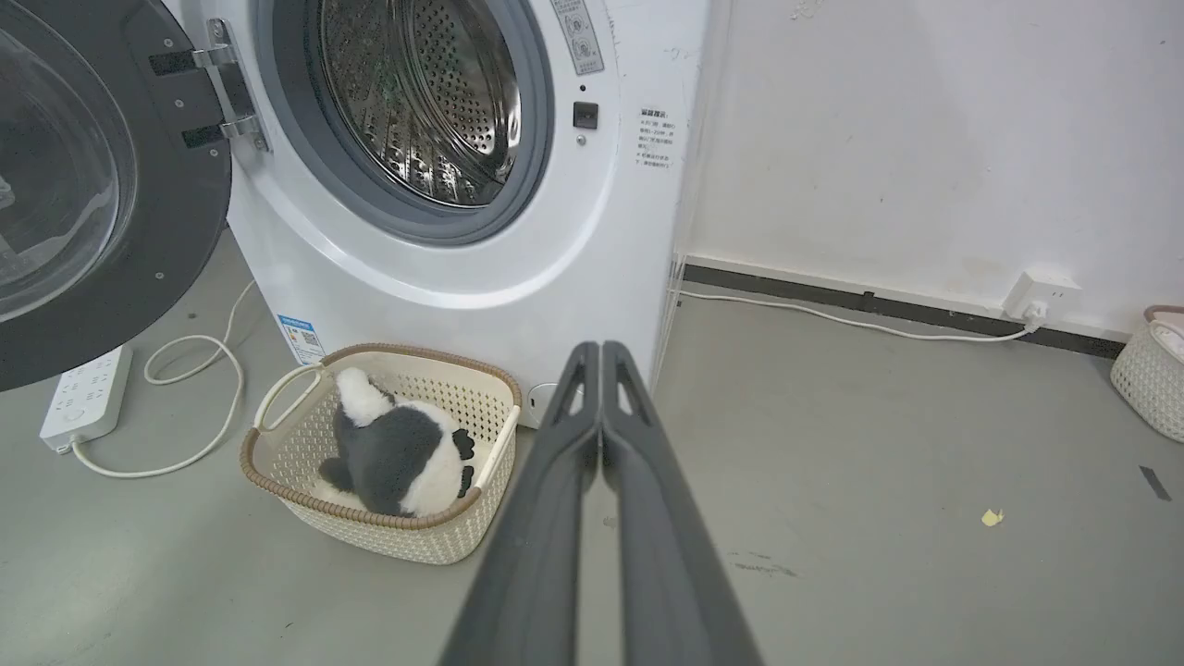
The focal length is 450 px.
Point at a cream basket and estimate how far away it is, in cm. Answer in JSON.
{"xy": [437, 377], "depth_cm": 64.7}
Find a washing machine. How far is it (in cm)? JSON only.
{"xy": [433, 146], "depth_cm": 74.2}
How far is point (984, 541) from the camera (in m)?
0.591
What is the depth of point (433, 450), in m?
0.551
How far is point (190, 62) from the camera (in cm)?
44.9
